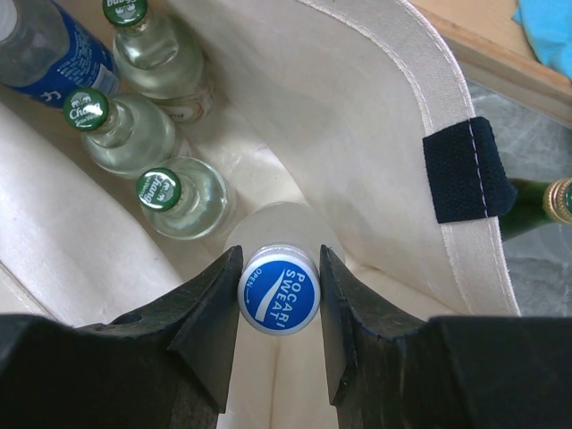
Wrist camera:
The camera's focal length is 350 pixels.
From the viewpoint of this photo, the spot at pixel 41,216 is 7.5 in away.
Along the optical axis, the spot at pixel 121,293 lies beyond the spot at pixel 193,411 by 4.9 in.
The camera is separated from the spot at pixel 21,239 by 7.2 in.
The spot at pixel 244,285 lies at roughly 4.9 in from the camera.
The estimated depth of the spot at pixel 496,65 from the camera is 14.1 in.
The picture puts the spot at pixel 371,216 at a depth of 9.8 in.
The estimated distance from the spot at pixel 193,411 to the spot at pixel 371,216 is 7.6 in.
